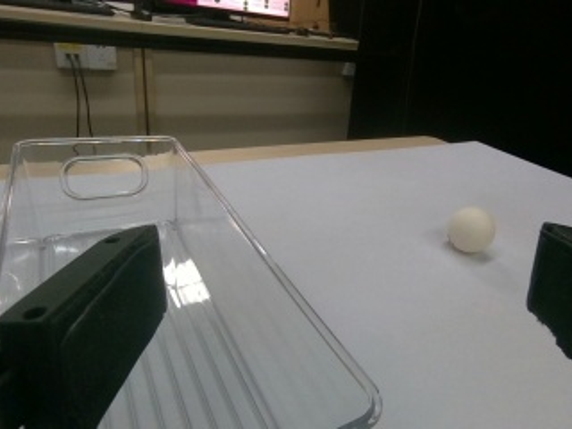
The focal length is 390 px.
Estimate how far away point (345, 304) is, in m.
0.260
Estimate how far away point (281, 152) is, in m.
0.574
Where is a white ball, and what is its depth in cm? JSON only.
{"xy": [472, 227], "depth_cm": 32.0}
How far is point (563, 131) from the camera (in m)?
0.929
